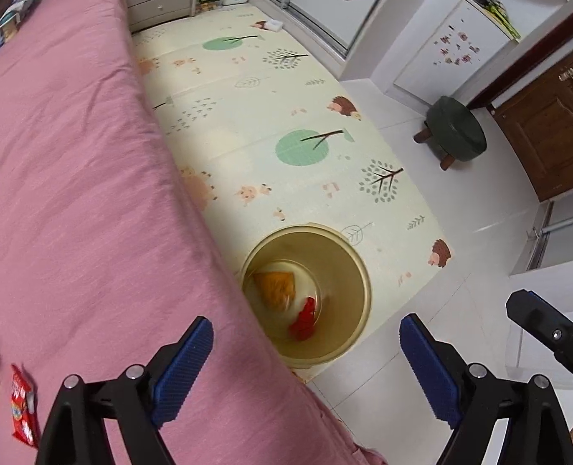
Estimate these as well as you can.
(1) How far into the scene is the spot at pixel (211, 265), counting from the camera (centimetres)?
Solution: Its depth is about 24.9 cm.
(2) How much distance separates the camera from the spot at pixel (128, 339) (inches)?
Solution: Around 7.3 in.
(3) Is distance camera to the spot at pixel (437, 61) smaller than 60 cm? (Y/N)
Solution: N.
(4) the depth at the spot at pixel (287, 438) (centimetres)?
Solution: Roughly 18.5 cm from the viewpoint.
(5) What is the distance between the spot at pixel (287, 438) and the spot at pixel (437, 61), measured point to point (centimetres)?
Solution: Best guess: 135.9 cm.
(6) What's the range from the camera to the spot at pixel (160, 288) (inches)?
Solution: The camera is 8.3 in from the spot at pixel (160, 288).
